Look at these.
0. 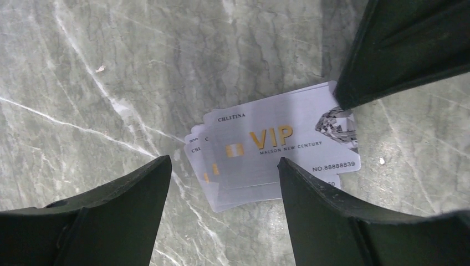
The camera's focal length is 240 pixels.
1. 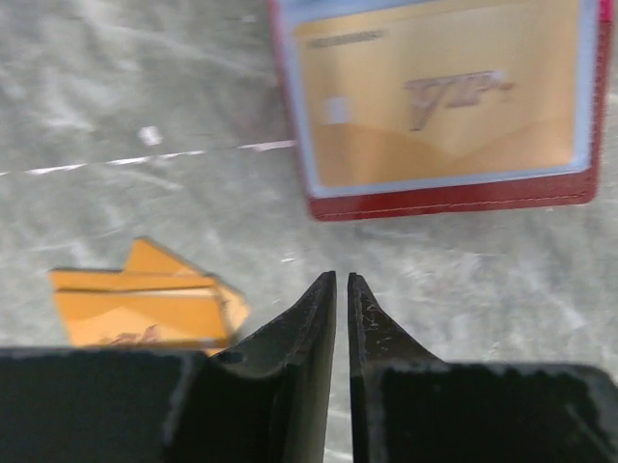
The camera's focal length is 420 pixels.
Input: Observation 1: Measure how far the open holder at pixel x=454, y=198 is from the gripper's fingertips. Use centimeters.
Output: Roughly 5.0 cm
